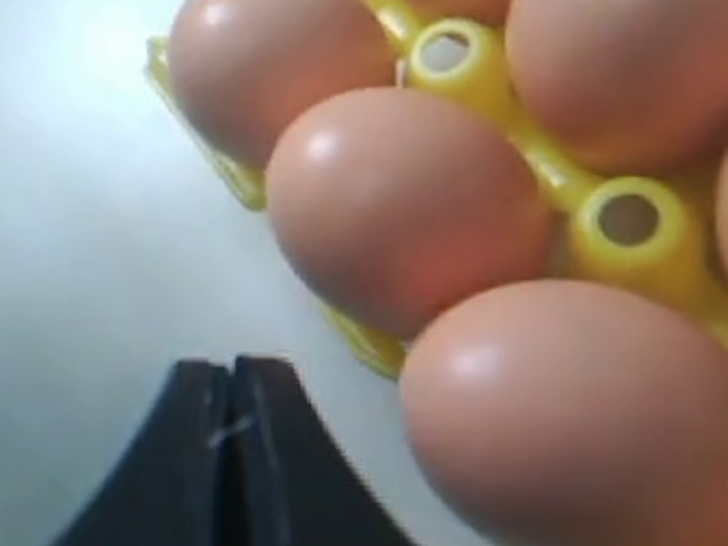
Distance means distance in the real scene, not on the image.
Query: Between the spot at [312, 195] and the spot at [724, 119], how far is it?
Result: Approx. 0.068 meters
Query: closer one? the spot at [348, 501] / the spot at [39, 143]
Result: The spot at [348, 501]
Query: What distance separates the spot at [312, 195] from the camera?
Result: Approx. 0.173 meters
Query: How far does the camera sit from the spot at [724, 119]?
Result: Approx. 0.179 meters
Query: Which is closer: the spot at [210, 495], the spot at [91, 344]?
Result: The spot at [210, 495]
